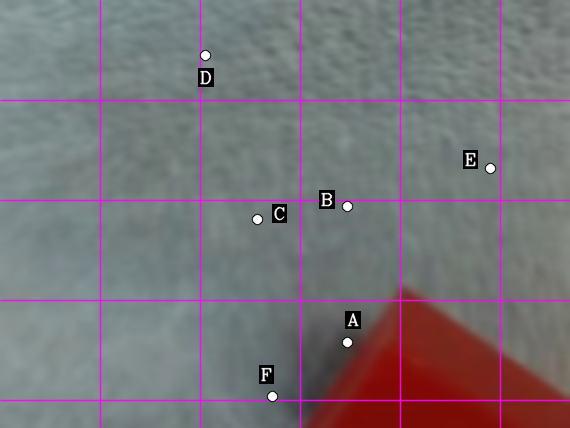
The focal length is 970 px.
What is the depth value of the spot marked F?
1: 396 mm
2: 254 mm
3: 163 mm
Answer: 3
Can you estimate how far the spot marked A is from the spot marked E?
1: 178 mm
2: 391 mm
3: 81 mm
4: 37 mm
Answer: 4
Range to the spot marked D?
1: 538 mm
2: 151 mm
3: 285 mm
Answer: 2
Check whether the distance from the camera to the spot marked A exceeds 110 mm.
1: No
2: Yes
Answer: 2
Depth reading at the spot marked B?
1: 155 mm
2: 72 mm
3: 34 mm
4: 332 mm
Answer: 1
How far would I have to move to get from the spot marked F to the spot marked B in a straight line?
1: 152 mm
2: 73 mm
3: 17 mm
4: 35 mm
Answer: 4
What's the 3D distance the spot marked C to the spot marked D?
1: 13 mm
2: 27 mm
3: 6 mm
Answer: 2
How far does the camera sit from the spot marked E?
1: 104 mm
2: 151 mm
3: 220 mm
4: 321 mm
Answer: 2
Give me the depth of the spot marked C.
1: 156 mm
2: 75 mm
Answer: 1
